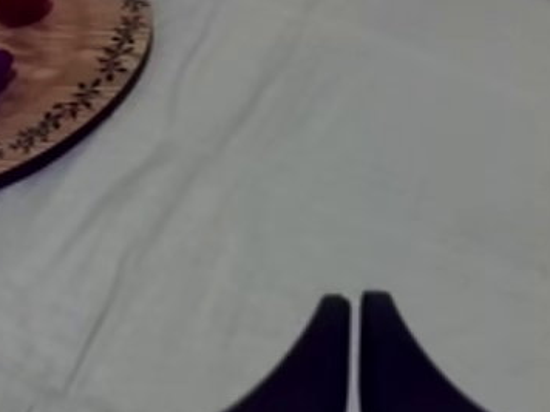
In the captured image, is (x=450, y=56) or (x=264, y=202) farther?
(x=450, y=56)

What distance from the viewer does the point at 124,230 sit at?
1.059ft

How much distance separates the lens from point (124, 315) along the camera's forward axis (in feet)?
0.95

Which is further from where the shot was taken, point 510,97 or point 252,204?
point 510,97

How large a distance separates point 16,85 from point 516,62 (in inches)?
15.50

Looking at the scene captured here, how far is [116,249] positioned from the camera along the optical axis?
0.32m

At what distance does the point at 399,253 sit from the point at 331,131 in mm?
101

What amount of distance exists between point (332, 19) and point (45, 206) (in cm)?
27.6

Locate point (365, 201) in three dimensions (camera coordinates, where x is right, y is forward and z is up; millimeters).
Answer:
(53, 352, 3)

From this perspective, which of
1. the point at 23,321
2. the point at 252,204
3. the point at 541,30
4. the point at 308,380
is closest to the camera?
the point at 308,380

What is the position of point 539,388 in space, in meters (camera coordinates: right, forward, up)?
(0.135, 0.280, -0.096)

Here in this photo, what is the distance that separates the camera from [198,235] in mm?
325

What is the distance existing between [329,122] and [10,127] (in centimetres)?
20.9

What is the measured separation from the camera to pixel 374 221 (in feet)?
1.12

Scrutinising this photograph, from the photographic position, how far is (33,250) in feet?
1.01

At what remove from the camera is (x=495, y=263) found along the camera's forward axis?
0.33m

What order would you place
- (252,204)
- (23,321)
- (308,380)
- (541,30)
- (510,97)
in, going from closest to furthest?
(308,380)
(23,321)
(252,204)
(510,97)
(541,30)

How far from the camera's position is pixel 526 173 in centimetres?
38.3

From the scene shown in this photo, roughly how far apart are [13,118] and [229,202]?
0.15m

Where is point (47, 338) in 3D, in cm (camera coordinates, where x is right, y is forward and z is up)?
(-11.4, 27.7, -6.4)

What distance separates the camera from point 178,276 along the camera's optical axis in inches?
12.11

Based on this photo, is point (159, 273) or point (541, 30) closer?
point (159, 273)

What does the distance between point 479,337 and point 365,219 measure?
0.308ft
